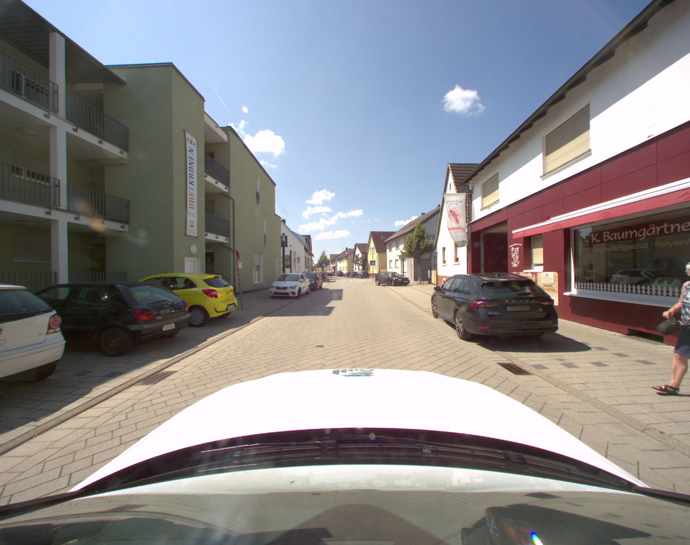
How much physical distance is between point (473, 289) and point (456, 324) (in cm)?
112

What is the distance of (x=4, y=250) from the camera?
29.2 ft

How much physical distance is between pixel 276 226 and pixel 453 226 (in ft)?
51.5

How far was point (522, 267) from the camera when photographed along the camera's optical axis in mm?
9495

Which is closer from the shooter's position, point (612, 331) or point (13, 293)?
point (13, 293)

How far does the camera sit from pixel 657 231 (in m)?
5.21

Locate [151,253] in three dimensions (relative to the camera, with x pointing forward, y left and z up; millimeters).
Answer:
(10983, 8446, 746)

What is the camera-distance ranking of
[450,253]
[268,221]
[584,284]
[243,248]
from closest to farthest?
[584,284], [243,248], [450,253], [268,221]

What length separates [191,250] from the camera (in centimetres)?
1200

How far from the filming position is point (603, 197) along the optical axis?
619 cm

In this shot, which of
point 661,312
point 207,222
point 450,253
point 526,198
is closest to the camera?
point 661,312

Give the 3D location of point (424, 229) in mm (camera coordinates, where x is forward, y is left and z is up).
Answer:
(27883, -8073, 4401)

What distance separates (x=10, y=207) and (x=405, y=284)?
24.2m

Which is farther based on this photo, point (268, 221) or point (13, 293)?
point (268, 221)

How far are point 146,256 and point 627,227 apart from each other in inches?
621

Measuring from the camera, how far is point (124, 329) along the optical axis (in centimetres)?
484

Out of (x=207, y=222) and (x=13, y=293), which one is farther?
(x=207, y=222)

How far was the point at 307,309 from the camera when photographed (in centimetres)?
1037

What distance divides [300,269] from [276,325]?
30316 mm

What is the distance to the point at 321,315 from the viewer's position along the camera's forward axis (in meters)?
9.07

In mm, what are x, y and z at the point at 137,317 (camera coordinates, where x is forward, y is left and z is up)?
(4814, 3960, -850)

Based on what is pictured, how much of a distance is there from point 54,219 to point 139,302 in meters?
7.01

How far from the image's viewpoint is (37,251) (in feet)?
32.7
